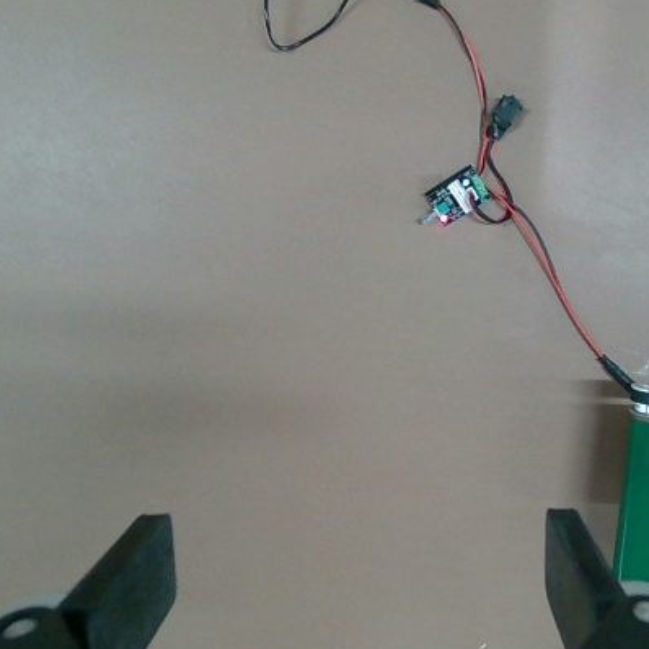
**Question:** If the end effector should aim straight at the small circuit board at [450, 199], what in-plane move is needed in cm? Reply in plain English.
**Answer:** About 5.2 cm right and 10.5 cm up.

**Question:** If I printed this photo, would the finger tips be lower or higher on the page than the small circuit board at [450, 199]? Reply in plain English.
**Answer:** The finger tips are lower in the photo.

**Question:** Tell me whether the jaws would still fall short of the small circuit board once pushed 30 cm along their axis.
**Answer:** yes

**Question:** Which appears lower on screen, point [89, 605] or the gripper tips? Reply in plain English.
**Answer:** In the picture, point [89, 605] appears lower than the gripper tips.

